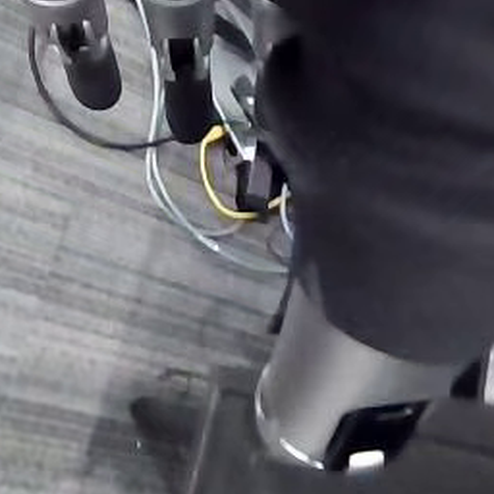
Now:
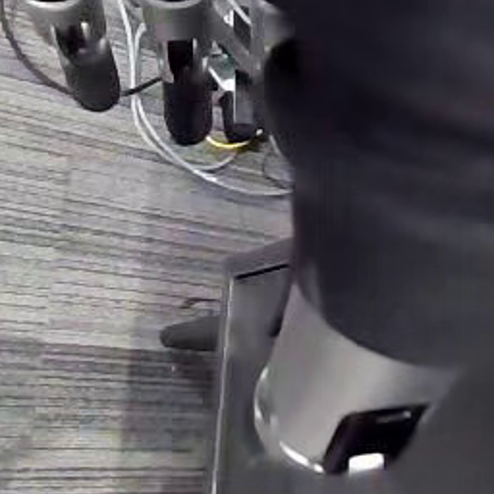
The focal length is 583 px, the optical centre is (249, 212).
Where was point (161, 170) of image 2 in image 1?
[163, 230]
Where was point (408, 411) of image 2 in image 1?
on the gripper
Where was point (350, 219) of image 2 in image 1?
on the gripper
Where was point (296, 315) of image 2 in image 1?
on the gripper
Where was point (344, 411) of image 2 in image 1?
on the gripper
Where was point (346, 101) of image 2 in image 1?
on the gripper
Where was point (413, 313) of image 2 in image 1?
on the gripper
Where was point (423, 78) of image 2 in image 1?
on the gripper
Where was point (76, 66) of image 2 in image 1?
on the gripper
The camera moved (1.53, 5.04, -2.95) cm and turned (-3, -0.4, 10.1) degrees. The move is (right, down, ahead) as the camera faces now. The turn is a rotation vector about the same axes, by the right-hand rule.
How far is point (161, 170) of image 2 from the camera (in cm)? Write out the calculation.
Match in image 1: (163, 230)
Lens distortion: small
Corrected for the turn = (163, 230) rotated by (3, 0.4, -10.1) degrees = (169, 214)
Disparity in y = 214 − 170 = 44 px
Pixels from centre = 214 − 212 = 2 px
Depth = (focal length × move down − pixels from centre × move ahead) ÷ disparity = (583 × 5.04 − 2 × (-2.95)) ÷ 44 = (2938.32 − (-5.9)) ÷ 44 = 2944.22 ÷ 44 = 66.9 cm
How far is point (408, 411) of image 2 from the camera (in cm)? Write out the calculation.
Match in image 1: it moves with the camera, so can't triangulate
Depth by eye ≈ 11.9 cm
